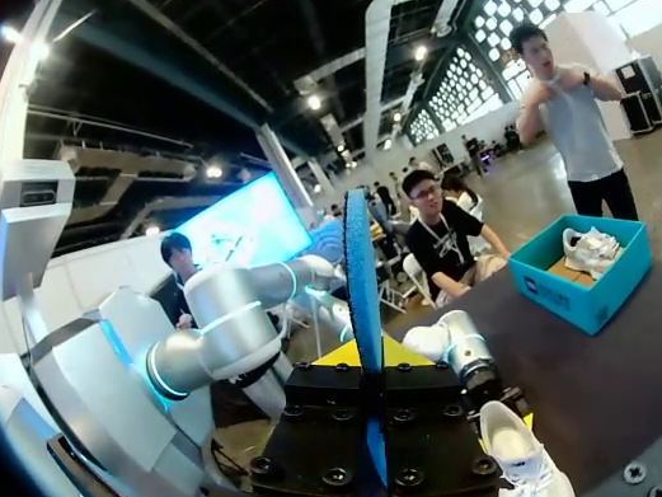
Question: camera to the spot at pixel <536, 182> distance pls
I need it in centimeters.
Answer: about 358.3 centimeters

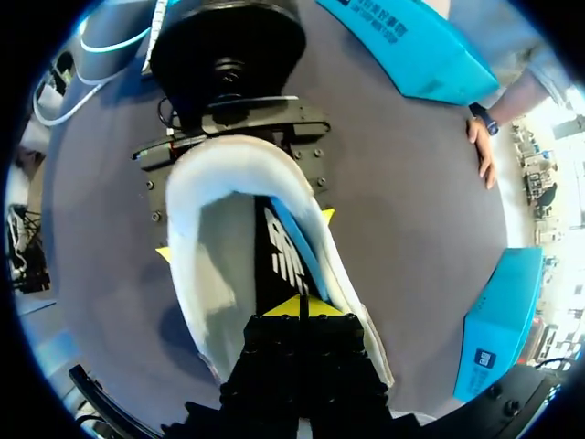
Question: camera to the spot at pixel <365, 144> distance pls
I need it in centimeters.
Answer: about 19.5 centimeters

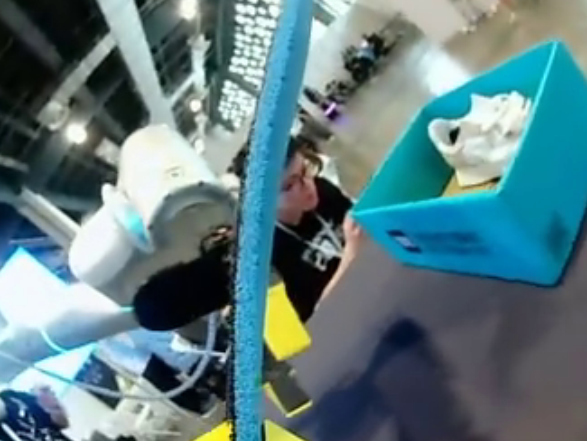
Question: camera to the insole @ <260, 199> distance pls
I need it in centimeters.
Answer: about 7.7 centimeters

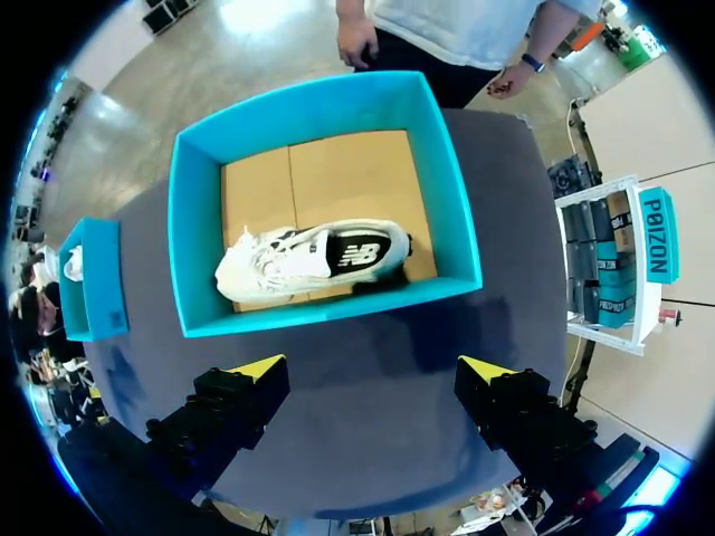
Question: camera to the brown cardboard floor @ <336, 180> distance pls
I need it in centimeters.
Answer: about 36.3 centimeters

